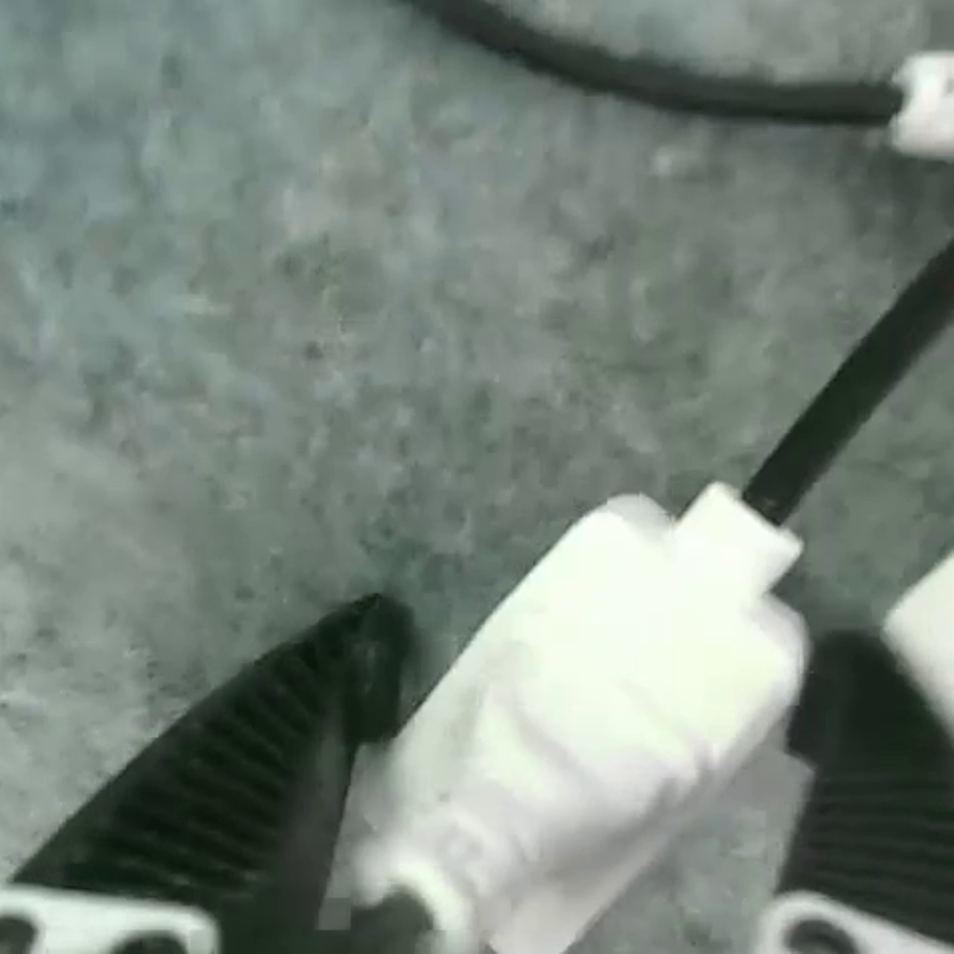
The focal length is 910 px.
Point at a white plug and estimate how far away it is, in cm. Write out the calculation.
Position in the image: (622, 682)
Opposite edges: (481, 632), (685, 818)
Apparent size = sqrt((685 - 481)^2 + (818 - 632)^2) = 276 px
Actual size ≈ 2.9 cm
Distance from the camera = focal length * actual size / apparent size = 910 * 2.9 / 276 = 9.6 cm
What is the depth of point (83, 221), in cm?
10.0
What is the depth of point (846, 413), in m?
0.098
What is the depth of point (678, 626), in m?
0.095
